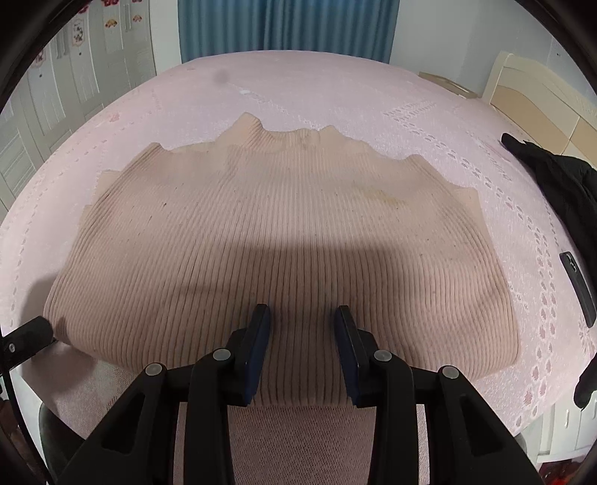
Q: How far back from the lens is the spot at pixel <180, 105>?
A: About 36.7 centimetres.
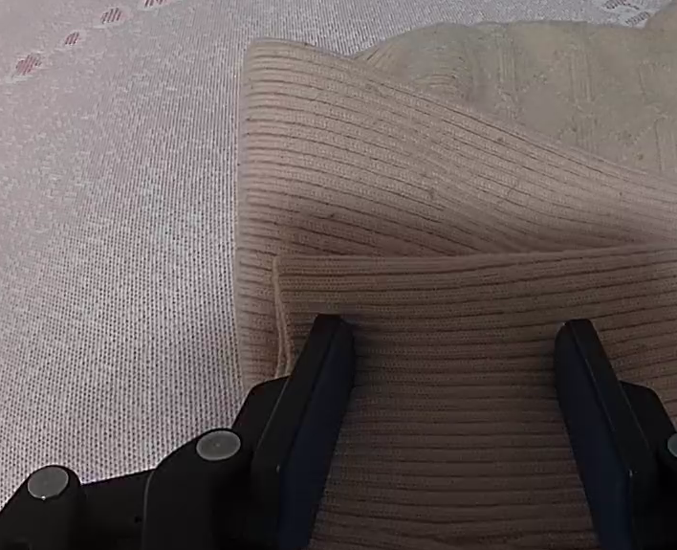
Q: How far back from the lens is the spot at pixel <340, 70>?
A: About 14.6 centimetres.
